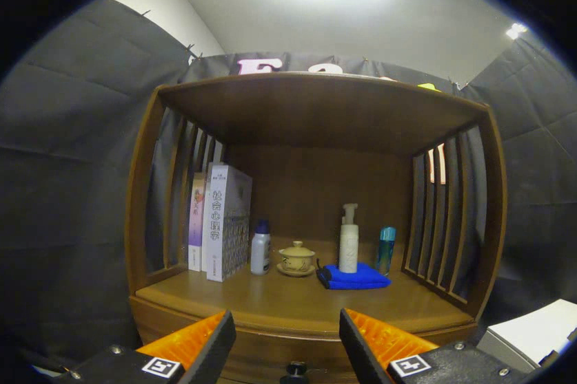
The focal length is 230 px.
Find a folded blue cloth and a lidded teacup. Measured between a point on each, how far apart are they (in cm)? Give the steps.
Folded blue cloth: at (354, 277), depth ≈ 42.3 cm
Lidded teacup: at (297, 259), depth ≈ 46.3 cm
Difference in the image plane ≈ 11.9 cm
Depth difference = 46.3 - 42.3 = 4.0 cm
Straight-line distance = sqrt(difference in the image plane^2 + depth difference^2) = sqrt(11.9^2 + 4.0^2) = 12.6 cm
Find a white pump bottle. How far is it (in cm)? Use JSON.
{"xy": [349, 239], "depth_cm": 48.7}
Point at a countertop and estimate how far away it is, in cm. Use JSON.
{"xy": [280, 298], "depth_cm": 35.4}
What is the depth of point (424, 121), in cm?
30.6
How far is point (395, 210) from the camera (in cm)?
55.6
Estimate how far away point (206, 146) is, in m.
0.481
